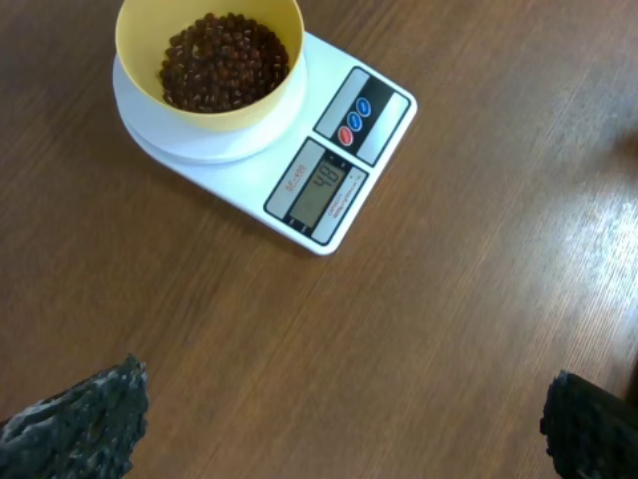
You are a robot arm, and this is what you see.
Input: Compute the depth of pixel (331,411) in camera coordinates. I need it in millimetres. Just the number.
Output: 313
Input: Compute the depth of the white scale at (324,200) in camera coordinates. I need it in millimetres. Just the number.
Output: 328
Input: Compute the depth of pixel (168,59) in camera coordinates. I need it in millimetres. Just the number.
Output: 324
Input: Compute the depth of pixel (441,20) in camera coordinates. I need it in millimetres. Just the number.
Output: 383
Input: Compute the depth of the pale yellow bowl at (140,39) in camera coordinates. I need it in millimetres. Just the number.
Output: 300
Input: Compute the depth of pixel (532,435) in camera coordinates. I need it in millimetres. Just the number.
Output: 308
